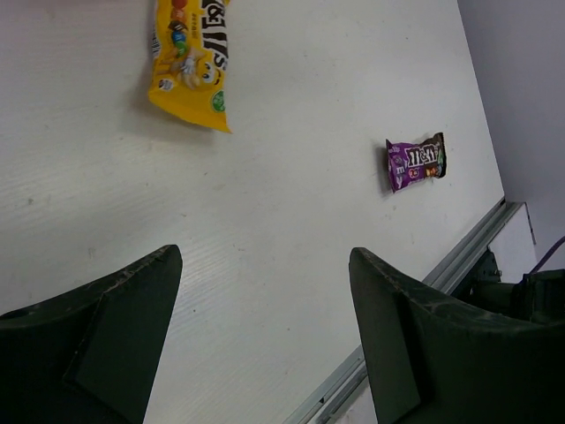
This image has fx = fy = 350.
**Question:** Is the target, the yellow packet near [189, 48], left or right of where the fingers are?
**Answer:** Looks like left.

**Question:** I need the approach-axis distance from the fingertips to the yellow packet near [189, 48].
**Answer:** Estimated 15.6 centimetres.

